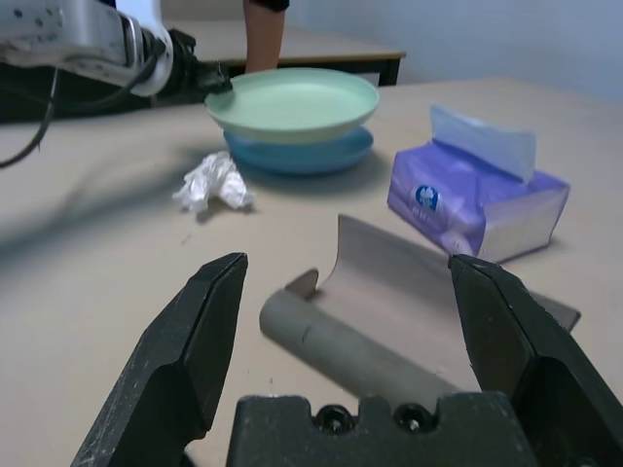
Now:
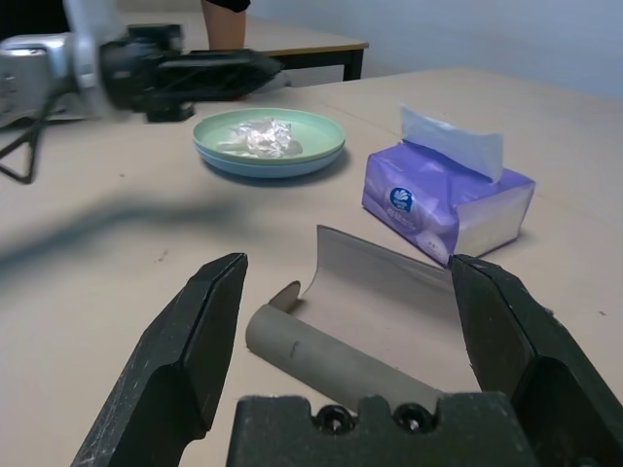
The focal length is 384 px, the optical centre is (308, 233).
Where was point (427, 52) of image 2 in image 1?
[466, 62]
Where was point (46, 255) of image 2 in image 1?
[77, 232]
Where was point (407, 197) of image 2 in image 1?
[433, 196]
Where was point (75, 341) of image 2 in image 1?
[97, 312]
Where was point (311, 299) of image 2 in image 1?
[329, 290]
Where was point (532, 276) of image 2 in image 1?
[562, 284]
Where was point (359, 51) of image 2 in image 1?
[396, 60]
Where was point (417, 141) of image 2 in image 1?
[446, 140]
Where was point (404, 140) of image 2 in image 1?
[434, 140]
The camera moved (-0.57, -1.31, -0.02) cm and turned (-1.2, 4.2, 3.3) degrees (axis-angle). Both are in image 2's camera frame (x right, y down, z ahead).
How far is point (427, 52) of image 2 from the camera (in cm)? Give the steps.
Same point in image 1: (466, 62)
Lens distortion: small
With the camera's turn undone = (466, 62) rotated by (1.2, -4.2, -3.3) degrees = (425, 49)
Parallax in y = 49 − 52 = -3 px, too small to triangulate
Depth by eye ≈ 162.9 cm
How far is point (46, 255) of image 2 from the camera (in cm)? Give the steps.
Same point in image 1: (77, 232)
Lens distortion: small
With the camera's turn undone = (77, 232) rotated by (1.2, -4.2, -3.3) degrees = (37, 238)
Parallax in y = 238 − 255 = -17 px
Pixels from centre = 238 − 233 = 5 px
Depth = (focal length × move down − pixels from centre × move ahead) ÷ parallax = (384 × (-1.31) − 5 × (-0.02)) ÷ (-17) = (-503.04 − (-0.1)) ÷ (-17) = -502.94 ÷ (-17) = 29.6 cm
